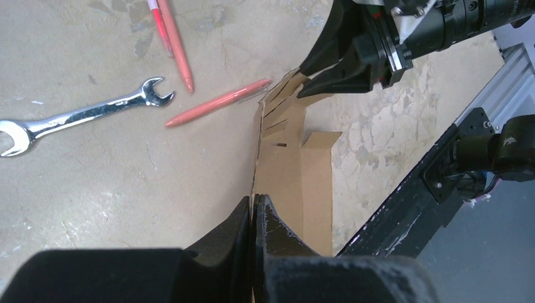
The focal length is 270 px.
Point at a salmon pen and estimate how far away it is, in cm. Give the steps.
Pixel: (217, 101)
Edge pixels: (165, 126), (271, 80)
Size in the image = √((271 - 165)² + (126 - 80)²) = 116 px
True size ≈ 14.4 cm
Distance from the camera = focal length · true size / size in the image = 270 · 14.4 / 116 = 33.5 cm
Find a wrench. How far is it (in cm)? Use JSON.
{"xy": [82, 117], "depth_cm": 27.6}
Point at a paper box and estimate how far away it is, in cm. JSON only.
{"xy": [295, 189], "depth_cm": 36.0}
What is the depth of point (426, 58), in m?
0.468
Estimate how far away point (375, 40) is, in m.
0.198
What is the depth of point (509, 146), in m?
0.375
